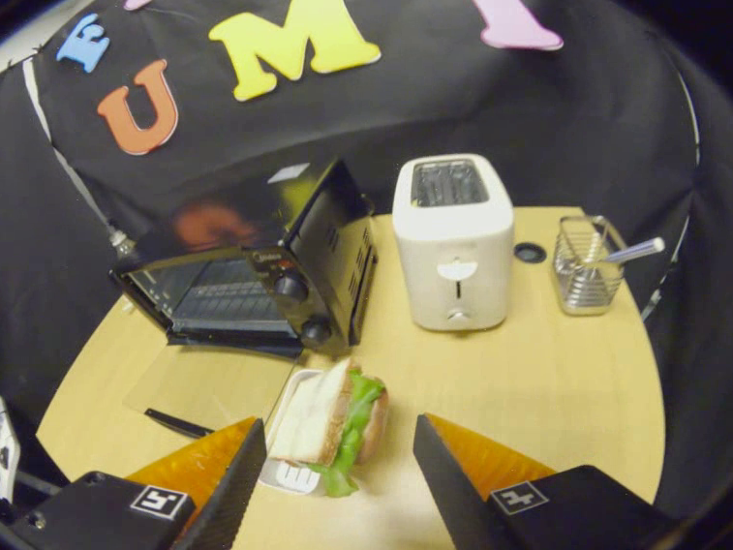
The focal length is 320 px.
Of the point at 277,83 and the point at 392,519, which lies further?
the point at 277,83

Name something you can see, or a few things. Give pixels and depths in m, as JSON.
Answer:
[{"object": "lettuce sandwich", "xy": [333, 420], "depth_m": 0.205}]

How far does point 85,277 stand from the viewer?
85.5 centimetres

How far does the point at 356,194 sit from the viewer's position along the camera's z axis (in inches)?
18.57

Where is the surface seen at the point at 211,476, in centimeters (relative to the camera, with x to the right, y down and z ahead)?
(-5.0, 7.7, 7.4)

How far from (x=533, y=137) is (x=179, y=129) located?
2.795ft

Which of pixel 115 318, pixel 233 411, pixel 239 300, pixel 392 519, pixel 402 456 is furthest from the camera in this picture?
pixel 115 318

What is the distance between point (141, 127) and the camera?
62.1cm

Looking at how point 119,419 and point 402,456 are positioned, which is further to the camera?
point 119,419

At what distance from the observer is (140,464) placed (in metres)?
0.27

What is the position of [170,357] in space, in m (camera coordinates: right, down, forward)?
(-0.336, 0.159, 0.444)

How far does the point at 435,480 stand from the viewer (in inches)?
3.95

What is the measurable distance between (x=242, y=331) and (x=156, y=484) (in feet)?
1.21

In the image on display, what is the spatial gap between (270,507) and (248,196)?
0.44 metres

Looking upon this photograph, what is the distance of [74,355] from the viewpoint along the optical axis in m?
0.79

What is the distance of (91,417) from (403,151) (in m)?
0.90

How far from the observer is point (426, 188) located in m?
0.40

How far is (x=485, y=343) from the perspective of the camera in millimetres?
370
